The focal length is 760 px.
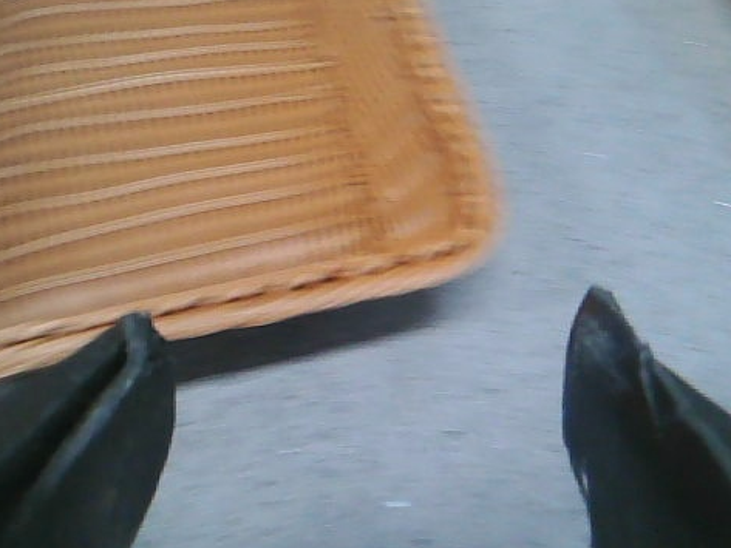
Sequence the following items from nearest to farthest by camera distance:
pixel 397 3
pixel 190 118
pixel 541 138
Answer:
1. pixel 397 3
2. pixel 190 118
3. pixel 541 138

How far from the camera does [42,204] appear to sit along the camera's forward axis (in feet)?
1.089

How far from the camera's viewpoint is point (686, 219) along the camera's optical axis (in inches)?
14.26

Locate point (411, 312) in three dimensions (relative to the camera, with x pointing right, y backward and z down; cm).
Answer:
(2.0, -32.5, 1.6)

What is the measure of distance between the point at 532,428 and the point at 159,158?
0.201 m

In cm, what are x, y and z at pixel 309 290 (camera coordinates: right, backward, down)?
(-1.8, -25.4, 0.6)

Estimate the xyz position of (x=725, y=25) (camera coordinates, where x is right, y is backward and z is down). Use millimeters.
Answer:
(218, -444, -150)

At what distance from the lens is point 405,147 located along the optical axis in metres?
0.315

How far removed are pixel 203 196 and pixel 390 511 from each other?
0.503 feet

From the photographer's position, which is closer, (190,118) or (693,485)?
(693,485)

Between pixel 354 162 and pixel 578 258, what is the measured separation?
0.368ft

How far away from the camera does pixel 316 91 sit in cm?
37.5

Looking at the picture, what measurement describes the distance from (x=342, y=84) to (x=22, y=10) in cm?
18.4

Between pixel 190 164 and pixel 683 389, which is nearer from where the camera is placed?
pixel 683 389

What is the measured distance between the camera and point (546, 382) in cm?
31.2

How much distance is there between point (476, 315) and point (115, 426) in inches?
9.73

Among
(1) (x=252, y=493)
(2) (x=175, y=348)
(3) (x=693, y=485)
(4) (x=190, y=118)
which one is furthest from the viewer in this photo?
(4) (x=190, y=118)

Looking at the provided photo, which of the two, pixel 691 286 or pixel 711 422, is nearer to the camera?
pixel 711 422

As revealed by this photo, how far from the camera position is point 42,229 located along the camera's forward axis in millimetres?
325

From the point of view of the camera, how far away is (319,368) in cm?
30.9

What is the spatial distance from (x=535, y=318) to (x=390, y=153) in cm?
9.5

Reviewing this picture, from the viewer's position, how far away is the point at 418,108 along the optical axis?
1.017ft

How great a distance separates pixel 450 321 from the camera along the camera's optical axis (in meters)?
0.324
